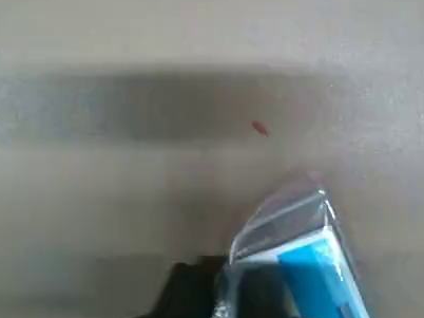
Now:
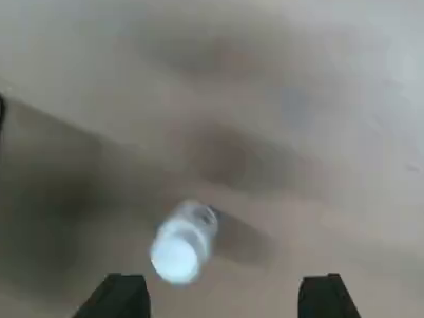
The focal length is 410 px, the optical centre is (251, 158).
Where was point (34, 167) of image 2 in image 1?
out of view
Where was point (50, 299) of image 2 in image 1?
out of view
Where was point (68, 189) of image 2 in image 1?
out of view
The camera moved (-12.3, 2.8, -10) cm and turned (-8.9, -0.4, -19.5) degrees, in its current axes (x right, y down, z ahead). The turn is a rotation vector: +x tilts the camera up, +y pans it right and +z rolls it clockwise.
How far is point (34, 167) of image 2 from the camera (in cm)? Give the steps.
Same point in image 1: out of view, so can't triangulate
Estimated depth: about 31.5 cm
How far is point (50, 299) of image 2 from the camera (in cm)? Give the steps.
Same point in image 1: out of view, so can't triangulate
Estimated depth: about 34.4 cm
